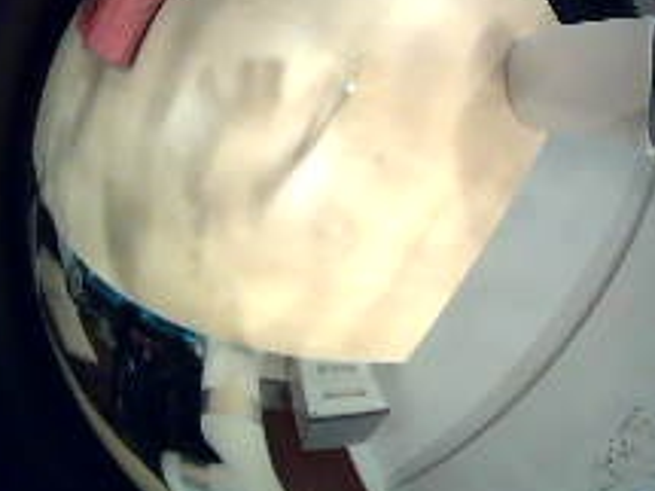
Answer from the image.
The distance between the camera and the point at column 583, row 208 comes out to 397mm.
Of the two, the point at column 248, row 163 and the point at column 233, row 251, the farther is the point at column 233, row 251.
In this photo, of the point at column 461, row 1 and the point at column 555, row 233, the more distant one is the point at column 555, row 233.
The distance from the camera to the point at column 431, row 300 is 395mm.
The distance separating the point at column 233, row 251 and the point at column 623, row 138 is roughly 489mm.
